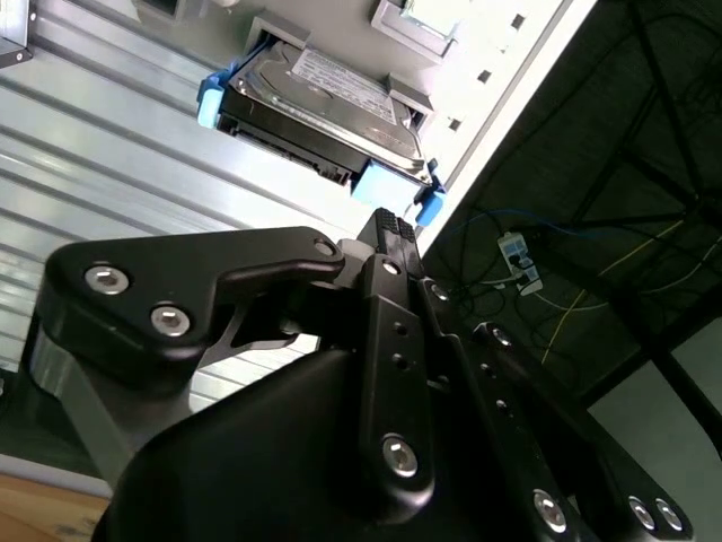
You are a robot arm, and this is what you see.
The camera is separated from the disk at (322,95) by 21.6 cm.
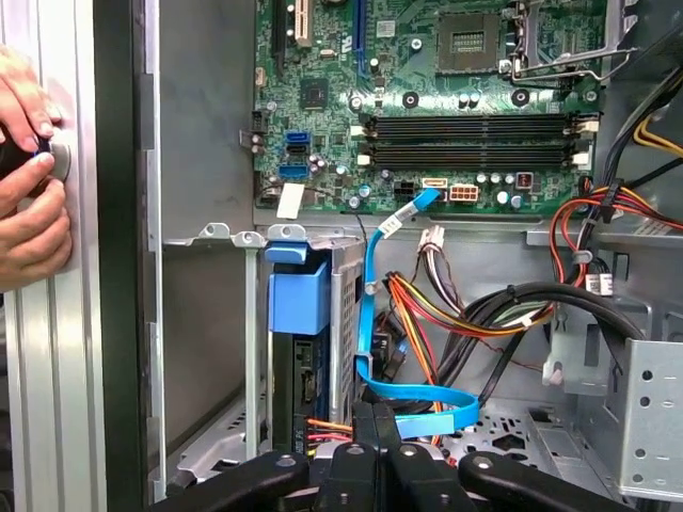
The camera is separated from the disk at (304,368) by 19.1 cm.
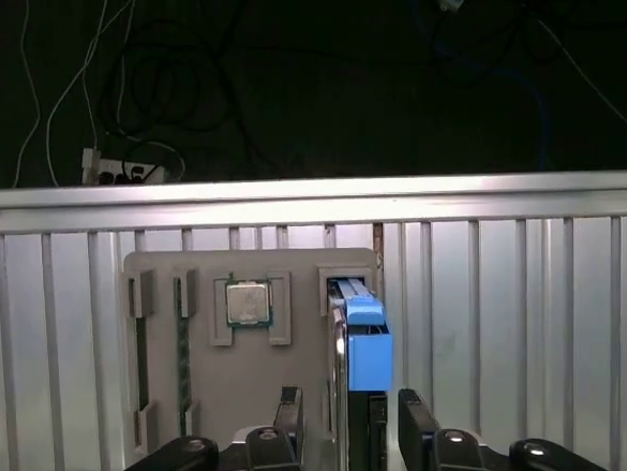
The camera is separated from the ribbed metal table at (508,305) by 35.1 cm.
